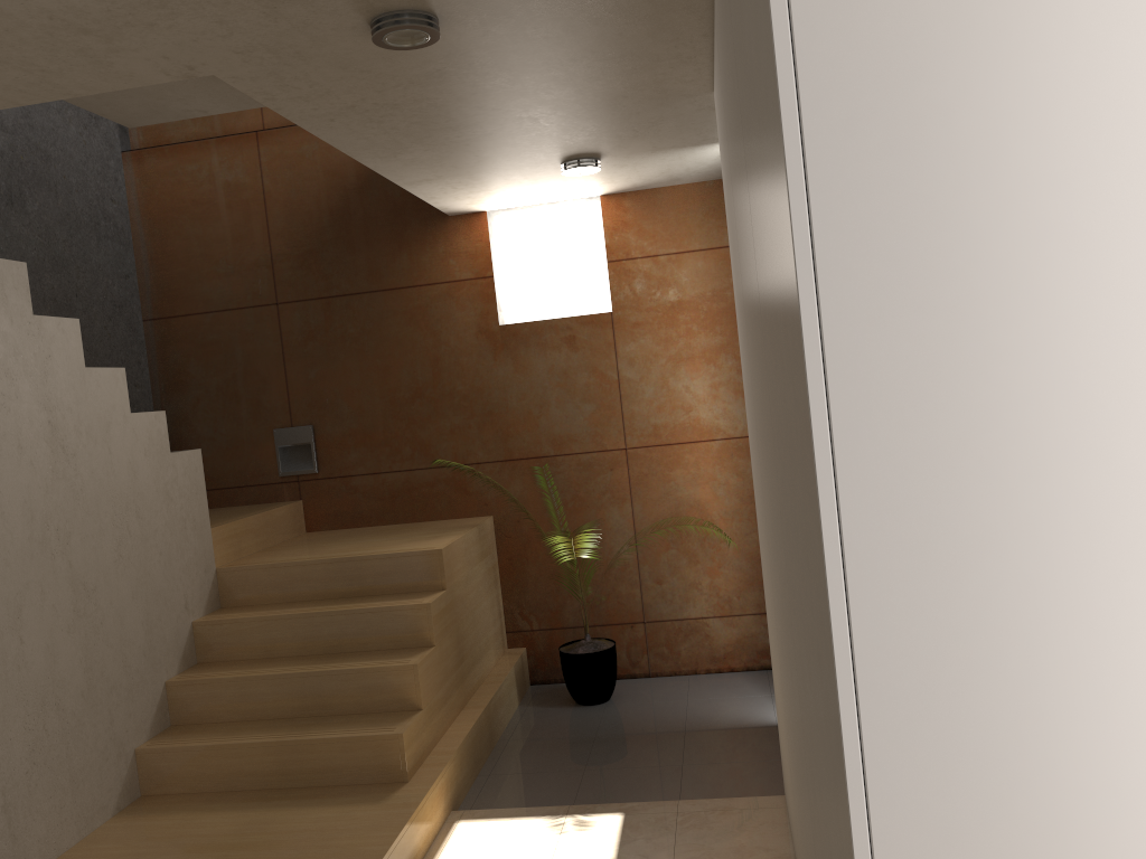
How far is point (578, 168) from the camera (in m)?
4.292
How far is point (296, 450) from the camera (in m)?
5.395
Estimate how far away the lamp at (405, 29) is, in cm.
252.9
